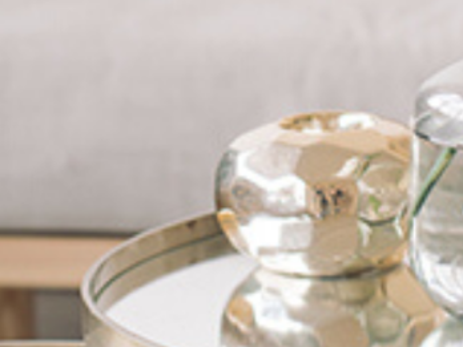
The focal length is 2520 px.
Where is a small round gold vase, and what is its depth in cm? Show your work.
Pixel: (318, 193)
Edges: (217, 202), (407, 186)
Span in the image = sqrt((407 - 217)**2 + (202 - 186)**2) = 191 px
Actual span ~ 10.4 cm
Distance = focal length * actual span / span in the image = 2520 * 10.4 / 191 = 137.2 cm
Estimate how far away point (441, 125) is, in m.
1.264
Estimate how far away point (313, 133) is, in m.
1.391
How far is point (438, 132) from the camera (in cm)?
126.4
